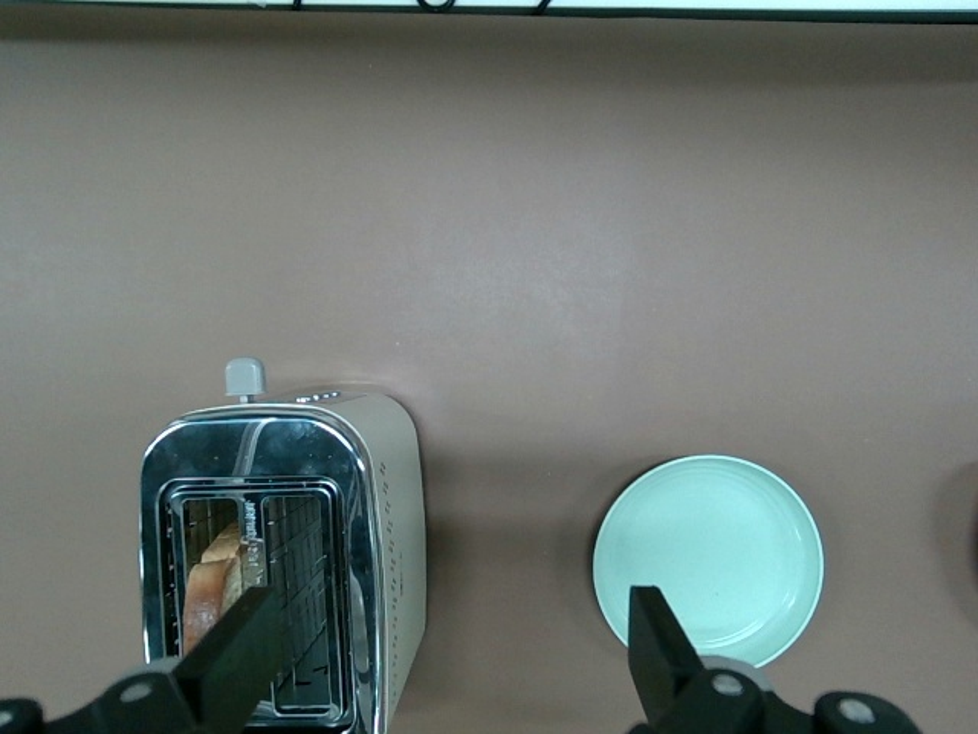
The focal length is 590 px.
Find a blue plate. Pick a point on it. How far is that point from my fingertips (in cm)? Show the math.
Where the fingertips would meet: pixel (456, 597), depth ~ 16.4 cm
Blue plate: pixel (708, 528), depth ~ 53.1 cm
Ahead = object depth - fingertip depth = 53.1 - 16.4 = 36.7 cm
Right of the fingertips ~ 20.3 cm
Down from the fingertips ~ 7.7 cm
Total distance = sqrt(ahead**2 + right**2 + down**2) = sqrt(36.7**2 + 20.3**2 + 7.7**2) = 42.6 cm
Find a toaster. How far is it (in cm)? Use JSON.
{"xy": [310, 473], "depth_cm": 36.2}
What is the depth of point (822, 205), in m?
0.52
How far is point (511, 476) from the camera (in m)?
0.54
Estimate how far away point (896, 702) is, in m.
0.53
